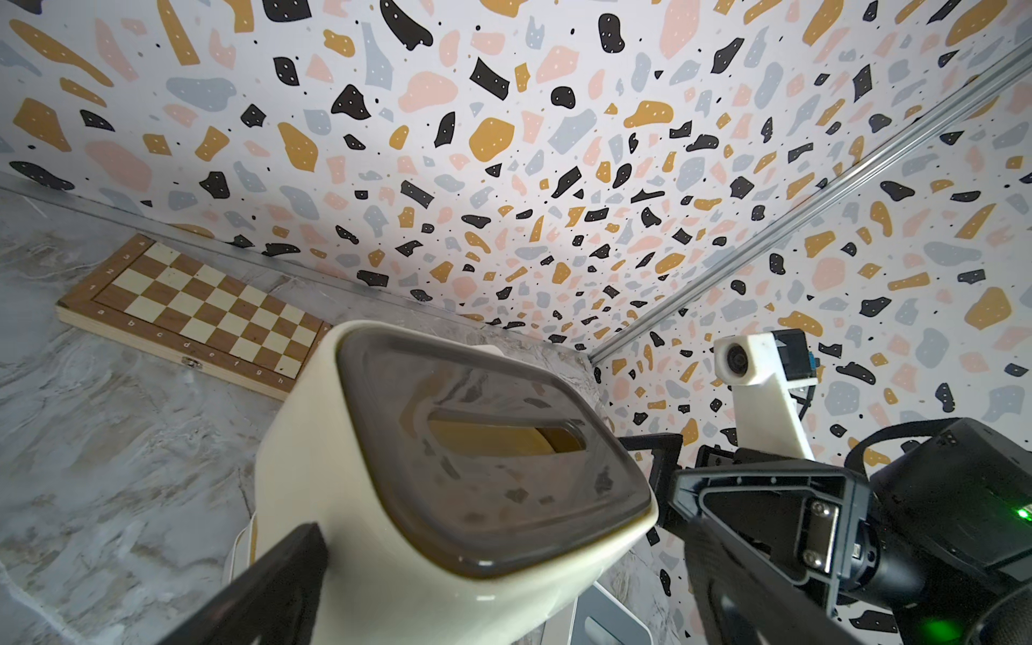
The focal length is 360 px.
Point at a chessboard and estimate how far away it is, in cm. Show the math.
Location: (156, 301)
Endpoints: (176, 361), (211, 267)
Span in the image = √((211 - 176)² + (361 - 267)²) = 100 px
Real span ≈ 12.5 cm
Distance from the camera = focal length · real span / span in the image = 360 · 12.5 / 100 = 45.0 cm
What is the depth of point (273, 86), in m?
0.412
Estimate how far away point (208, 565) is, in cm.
36.3
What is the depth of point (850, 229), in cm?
69.1
